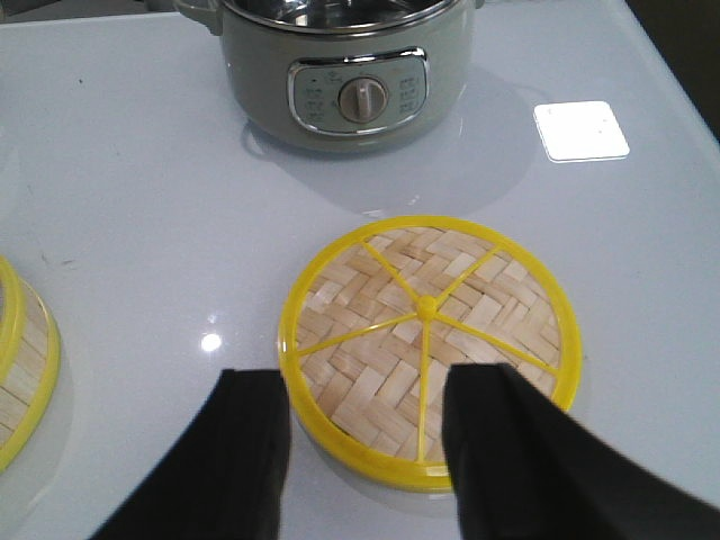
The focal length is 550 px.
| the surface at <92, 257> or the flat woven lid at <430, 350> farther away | The surface at <92, 257>. |
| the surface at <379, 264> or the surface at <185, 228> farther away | The surface at <185, 228>. |
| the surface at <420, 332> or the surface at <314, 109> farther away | The surface at <314, 109>. |
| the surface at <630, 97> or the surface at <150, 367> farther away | The surface at <630, 97>. |
